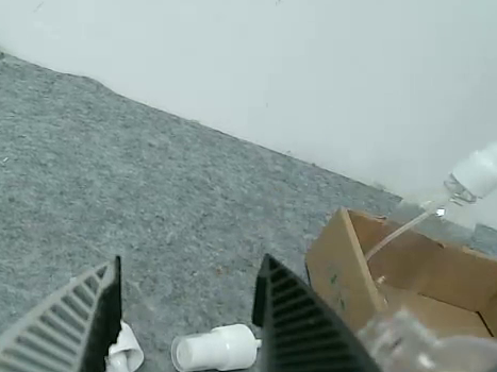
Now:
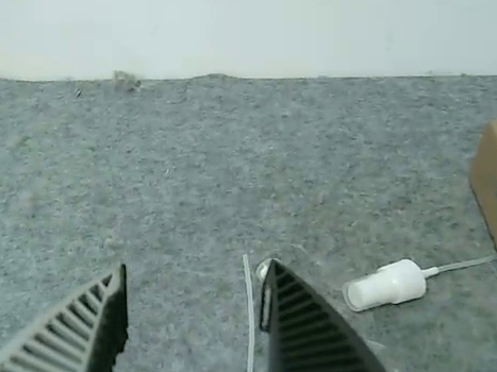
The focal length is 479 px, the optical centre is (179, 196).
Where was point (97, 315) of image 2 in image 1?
on the gripper
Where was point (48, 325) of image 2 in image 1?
on the gripper
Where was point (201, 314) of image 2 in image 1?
out of view
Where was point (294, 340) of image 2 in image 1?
on the gripper
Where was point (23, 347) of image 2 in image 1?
on the gripper
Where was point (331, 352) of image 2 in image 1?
on the gripper
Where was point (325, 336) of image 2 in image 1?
on the gripper
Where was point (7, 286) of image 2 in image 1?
out of view
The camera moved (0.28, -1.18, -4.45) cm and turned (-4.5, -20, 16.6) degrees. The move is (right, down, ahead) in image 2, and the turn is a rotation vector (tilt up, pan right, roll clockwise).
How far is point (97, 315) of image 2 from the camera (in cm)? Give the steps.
Match in image 1: it moves with the camera, so can't triangulate
Depth by eye ~ 10.4 cm
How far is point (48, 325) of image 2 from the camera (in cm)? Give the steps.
Match in image 1: it moves with the camera, so can't triangulate
Depth by eye ~ 9.9 cm
